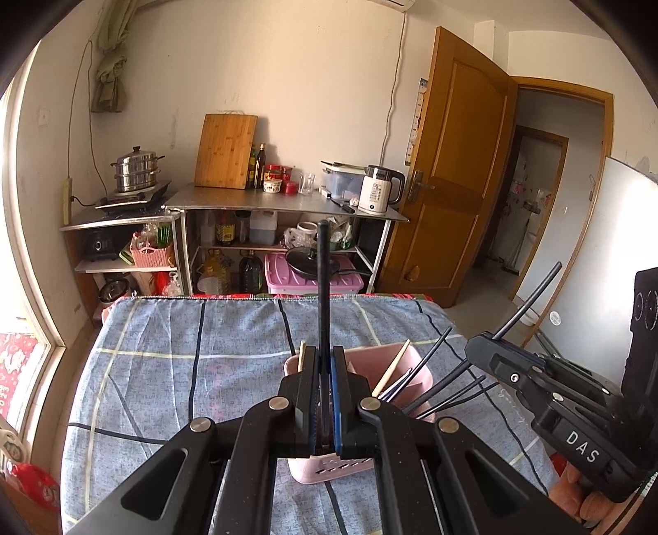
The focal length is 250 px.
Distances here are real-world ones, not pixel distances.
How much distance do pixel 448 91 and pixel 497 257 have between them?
2.816 meters

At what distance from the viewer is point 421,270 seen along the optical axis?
1.654 metres

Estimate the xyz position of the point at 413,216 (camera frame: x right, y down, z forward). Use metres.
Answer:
(0.517, -0.425, 1.390)

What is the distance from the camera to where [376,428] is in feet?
0.233

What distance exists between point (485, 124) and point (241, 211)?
164.1 centimetres

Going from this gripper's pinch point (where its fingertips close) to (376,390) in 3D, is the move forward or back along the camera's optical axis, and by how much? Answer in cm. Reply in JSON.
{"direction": "forward", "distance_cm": 9.4}

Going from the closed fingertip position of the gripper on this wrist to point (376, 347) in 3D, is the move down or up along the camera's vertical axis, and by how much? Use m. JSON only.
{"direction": "down", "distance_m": 0.030}

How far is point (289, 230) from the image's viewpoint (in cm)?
150.3

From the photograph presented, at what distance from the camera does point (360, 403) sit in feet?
0.259

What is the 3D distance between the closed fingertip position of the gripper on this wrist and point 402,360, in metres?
0.185

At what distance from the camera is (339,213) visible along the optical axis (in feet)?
3.756

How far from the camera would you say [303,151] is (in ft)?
4.459

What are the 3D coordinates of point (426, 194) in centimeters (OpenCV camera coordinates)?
(58.9, -54.6, 132.6)

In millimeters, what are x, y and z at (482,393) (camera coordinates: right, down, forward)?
(299, 200, 386)

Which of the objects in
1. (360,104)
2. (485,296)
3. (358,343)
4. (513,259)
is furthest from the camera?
(513,259)

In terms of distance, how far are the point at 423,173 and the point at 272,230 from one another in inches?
36.93

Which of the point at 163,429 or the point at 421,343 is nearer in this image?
the point at 163,429

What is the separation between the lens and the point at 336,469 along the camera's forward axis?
24.0 centimetres

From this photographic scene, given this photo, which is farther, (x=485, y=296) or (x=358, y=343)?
(x=485, y=296)

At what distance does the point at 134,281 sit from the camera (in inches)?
48.38

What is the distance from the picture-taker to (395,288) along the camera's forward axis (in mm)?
1681

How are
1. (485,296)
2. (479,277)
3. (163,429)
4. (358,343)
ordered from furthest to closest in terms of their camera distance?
(479,277)
(485,296)
(358,343)
(163,429)

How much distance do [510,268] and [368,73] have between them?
344.2 cm

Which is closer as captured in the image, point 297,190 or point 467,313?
point 297,190

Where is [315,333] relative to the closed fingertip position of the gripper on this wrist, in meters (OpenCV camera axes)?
(-0.020, 0.051, 0.339)

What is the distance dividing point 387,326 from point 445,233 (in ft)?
4.204

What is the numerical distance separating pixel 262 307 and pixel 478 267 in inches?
130.23
